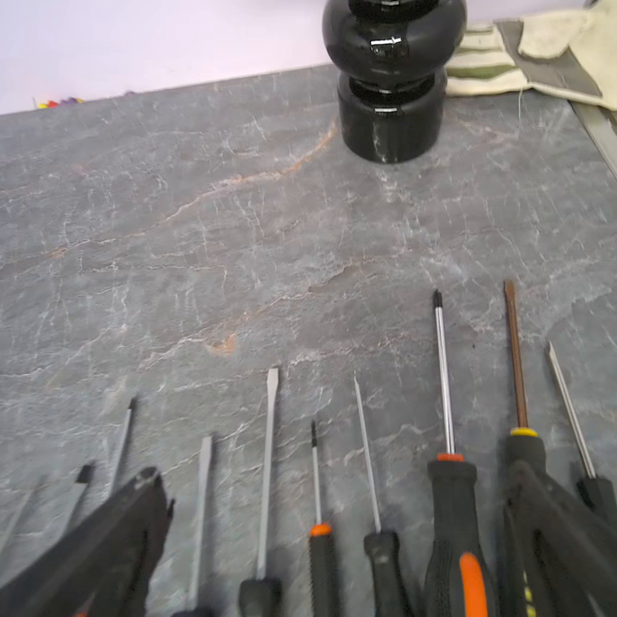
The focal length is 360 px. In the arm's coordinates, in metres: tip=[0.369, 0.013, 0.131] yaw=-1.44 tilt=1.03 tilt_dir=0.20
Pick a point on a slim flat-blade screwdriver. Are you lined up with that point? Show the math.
Slim flat-blade screwdriver: at (260, 588)
Where the gripper would land if it went straight down: (360, 512)
Error right in the picture ~ -0.046 m
Error up in the picture ~ -0.030 m
Picture right, in the arm's axes = (cos(yaw), sin(yaw)) = (cos(-1.44), sin(-1.44)) = (0.130, -0.991)
Picture up, in the arm's axes = (-sin(yaw), cos(yaw)) = (0.991, 0.130)
Move = error right * picture right + error up * picture up = -0.046 * (0.130, -0.991) + (-0.030) * (0.991, 0.130) = (-0.036, 0.042) m
Target = tip + move = (0.369, 0.013) + (-0.036, 0.042) = (0.333, 0.055) m
Length of the move = sqrt((-0.036)**2 + 0.042**2) = 0.055 m
Lined up (within 0.02 m)? 0.055 >= 0.02, so no
